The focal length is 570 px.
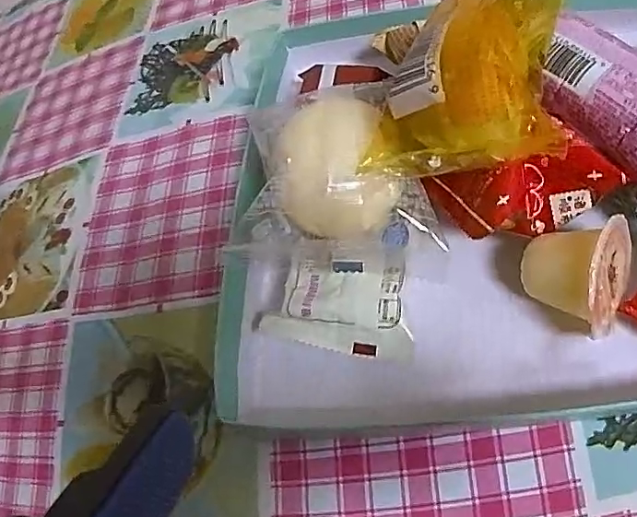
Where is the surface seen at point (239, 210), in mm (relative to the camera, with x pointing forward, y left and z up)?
(266, 38, 22)

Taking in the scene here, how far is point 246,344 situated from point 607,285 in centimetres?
15.4

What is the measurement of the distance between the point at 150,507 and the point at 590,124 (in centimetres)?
21.1

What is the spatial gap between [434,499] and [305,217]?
4.72 inches

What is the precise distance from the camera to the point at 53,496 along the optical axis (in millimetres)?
253

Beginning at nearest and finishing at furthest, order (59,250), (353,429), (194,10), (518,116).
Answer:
(518,116), (353,429), (59,250), (194,10)

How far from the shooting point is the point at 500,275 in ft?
0.776

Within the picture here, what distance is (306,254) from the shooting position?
0.232 meters

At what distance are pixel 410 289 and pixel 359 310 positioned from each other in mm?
31

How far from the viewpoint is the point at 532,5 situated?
0.644ft

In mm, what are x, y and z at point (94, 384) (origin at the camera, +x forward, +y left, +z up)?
(277, 119, -65)

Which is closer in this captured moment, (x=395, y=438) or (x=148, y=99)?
(x=395, y=438)

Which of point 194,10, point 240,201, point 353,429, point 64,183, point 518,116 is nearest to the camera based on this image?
point 518,116

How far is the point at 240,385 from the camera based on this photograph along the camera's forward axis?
24.1cm

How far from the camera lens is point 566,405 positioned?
0.664 feet

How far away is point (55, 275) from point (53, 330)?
0.038 m

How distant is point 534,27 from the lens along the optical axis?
0.635ft

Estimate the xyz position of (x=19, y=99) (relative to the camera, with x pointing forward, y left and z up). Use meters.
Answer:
(0.455, 0.280, 0.139)

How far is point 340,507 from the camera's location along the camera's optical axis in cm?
21.2

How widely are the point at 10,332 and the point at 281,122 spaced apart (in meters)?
0.218

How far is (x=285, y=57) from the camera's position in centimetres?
32.7

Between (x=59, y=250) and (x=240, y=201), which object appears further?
(x=59, y=250)
